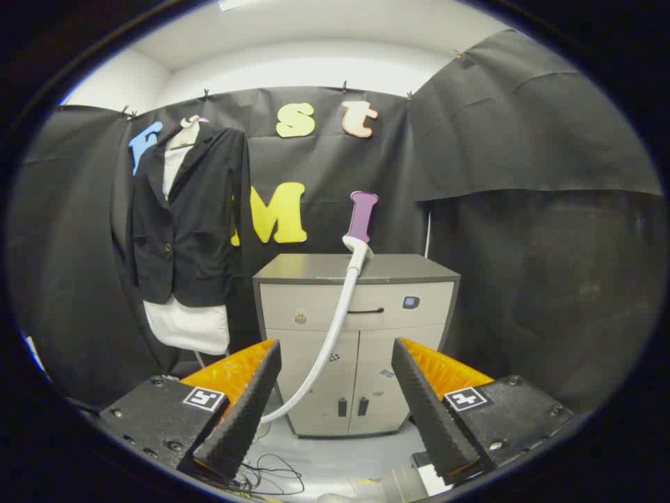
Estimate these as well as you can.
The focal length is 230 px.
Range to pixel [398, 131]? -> 995 millimetres
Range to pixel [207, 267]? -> 550 millimetres
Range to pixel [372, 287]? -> 531 millimetres
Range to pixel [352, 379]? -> 584 millimetres
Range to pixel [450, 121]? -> 650 millimetres
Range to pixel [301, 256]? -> 793 millimetres
